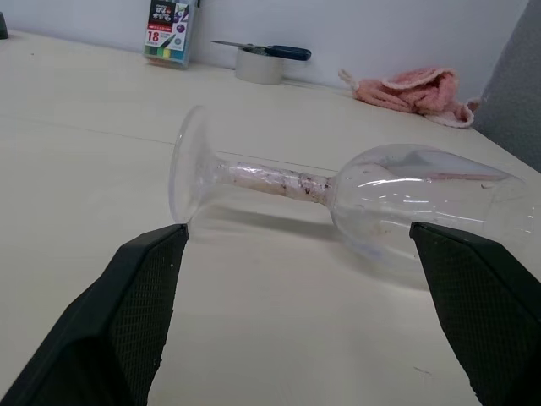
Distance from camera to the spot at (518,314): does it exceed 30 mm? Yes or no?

yes

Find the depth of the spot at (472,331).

73 mm

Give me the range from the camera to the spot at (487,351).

68 mm

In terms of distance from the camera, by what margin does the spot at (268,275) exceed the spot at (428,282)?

77 mm

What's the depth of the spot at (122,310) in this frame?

60 mm

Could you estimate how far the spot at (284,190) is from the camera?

200 mm

